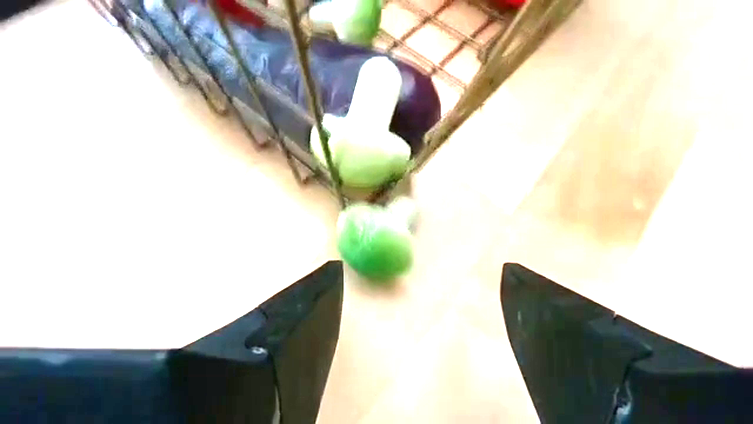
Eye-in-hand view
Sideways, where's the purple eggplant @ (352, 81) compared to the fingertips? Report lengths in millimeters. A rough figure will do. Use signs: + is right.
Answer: -19
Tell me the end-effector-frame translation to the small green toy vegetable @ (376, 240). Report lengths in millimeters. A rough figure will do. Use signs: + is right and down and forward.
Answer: -11, -8, +12
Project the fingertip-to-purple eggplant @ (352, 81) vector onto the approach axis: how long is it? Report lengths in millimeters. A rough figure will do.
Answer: 33
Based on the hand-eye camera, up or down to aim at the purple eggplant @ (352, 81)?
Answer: up
